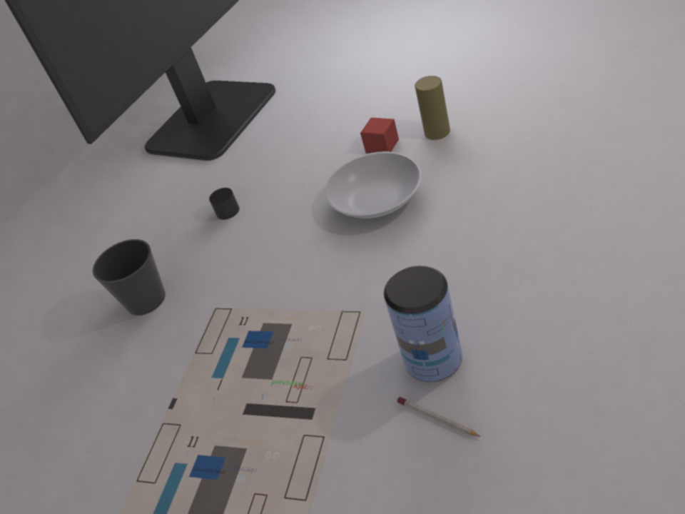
Query: Quick one: depth of the pencil at pixel column 437, row 417?
Result: 78.4 cm
Query: Please tell me the depth of the can at pixel column 424, row 323 as seen from the camera.
Result: 75.3 cm
Query: Depth estimate for the bowl at pixel column 373, row 184, please.
Result: 109.3 cm
Query: How far is the cylinder at pixel column 432, row 107 from where the picture was taken?
Result: 110.0 cm
Query: Please give distance of the bowl at pixel column 373, row 184 from the point at column 427, row 55.
Result: 35.6 cm
Query: What's the distance from my viewpoint to the point at column 128, row 36?
Result: 113.8 cm
